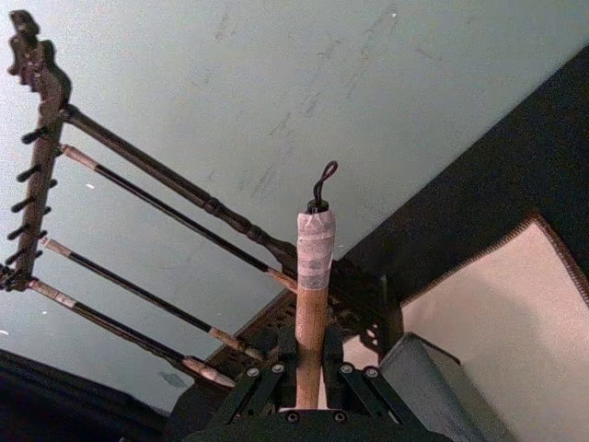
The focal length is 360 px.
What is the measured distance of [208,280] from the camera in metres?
0.62

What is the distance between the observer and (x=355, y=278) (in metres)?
0.34

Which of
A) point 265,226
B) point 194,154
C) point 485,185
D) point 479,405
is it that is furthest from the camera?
point 265,226

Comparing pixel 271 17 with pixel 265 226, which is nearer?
pixel 271 17

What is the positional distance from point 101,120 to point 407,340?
0.43 m

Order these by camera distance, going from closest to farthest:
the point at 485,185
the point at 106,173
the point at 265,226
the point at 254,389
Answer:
1. the point at 254,389
2. the point at 106,173
3. the point at 485,185
4. the point at 265,226

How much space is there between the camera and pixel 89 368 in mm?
911

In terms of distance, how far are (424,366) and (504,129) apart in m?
0.26

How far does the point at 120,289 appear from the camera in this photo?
2.220 feet

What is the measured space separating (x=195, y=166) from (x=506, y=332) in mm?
387

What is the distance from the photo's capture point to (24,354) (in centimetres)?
91.7

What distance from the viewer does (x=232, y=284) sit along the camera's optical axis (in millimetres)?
612

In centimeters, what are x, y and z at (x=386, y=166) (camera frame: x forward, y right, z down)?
(43.0, 11.2, -6.6)

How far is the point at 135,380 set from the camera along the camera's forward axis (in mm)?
913

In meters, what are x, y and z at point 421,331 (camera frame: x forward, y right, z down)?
(0.304, 0.109, 0.092)

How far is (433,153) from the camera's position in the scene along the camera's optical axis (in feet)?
1.35

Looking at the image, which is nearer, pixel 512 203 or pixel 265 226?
pixel 512 203

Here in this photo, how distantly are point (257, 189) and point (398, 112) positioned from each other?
19.9cm

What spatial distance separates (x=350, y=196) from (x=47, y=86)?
33.2 cm

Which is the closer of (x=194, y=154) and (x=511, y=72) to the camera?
(x=511, y=72)

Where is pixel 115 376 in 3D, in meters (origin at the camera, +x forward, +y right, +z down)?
(0.915, -0.451, 0.394)

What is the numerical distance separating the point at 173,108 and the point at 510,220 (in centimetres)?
37.0

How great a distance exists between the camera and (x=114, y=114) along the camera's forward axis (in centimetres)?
44.6
